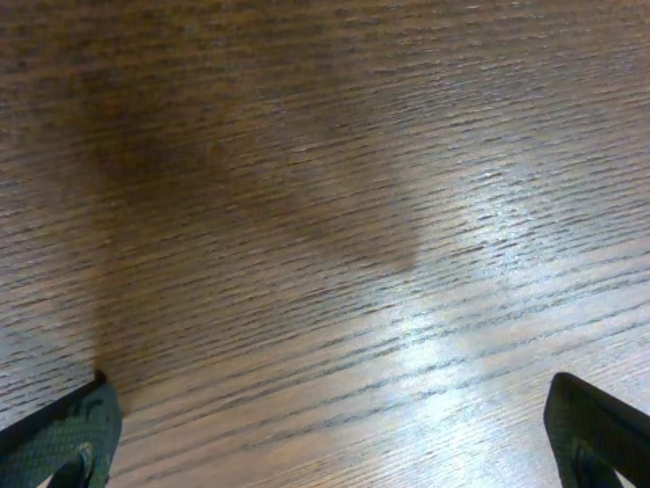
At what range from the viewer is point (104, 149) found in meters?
0.078

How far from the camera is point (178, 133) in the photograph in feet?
0.266

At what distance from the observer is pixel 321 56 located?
8.3 cm

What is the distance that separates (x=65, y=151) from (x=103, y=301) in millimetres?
30

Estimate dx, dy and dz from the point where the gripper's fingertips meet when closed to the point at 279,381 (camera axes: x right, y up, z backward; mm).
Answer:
(-13, -1, -16)

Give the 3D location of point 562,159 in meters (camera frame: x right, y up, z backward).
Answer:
(0.061, 0.022, -0.111)

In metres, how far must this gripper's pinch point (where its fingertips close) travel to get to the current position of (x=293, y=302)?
0.023

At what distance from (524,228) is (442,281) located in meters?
0.027

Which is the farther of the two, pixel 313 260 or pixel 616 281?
pixel 616 281

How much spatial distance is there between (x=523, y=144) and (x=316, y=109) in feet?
0.174

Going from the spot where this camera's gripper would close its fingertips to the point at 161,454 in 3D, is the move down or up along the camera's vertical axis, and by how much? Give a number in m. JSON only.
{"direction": "down", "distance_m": 0.018}

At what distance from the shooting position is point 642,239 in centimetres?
13.3

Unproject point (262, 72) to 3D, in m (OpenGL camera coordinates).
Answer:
(-0.012, 0.032, -0.081)

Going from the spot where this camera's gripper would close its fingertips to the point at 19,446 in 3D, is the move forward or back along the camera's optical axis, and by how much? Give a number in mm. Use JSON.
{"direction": "back", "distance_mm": 27}

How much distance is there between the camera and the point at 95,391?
88mm

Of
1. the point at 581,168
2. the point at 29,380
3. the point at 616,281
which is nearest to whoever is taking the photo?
the point at 29,380

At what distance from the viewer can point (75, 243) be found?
0.083 meters

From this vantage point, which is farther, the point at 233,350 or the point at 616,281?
the point at 616,281

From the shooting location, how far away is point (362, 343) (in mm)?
114

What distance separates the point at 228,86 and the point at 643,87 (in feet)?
0.342

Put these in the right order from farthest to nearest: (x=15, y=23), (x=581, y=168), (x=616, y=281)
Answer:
(x=616, y=281), (x=581, y=168), (x=15, y=23)

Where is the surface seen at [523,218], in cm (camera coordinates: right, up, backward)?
(5.2, 0.7, -11.5)

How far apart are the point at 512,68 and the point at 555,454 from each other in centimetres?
8.4

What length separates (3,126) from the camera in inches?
2.85

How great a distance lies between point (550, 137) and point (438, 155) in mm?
32

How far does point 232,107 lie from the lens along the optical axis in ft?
0.269

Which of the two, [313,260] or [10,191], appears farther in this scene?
[313,260]
